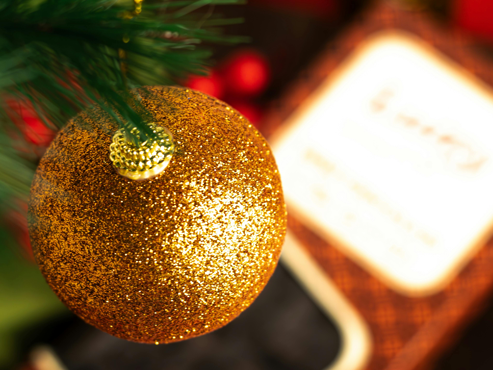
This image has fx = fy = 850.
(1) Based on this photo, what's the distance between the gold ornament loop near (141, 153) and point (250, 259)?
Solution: approx 0.038 metres
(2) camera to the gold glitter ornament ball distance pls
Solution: 0.205 metres or so.
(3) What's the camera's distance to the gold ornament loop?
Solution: The camera is 0.201 metres from the gold ornament loop.
